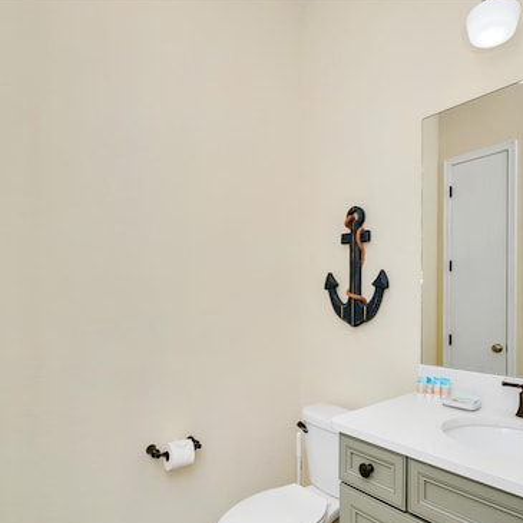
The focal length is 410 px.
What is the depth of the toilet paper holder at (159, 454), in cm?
172.3
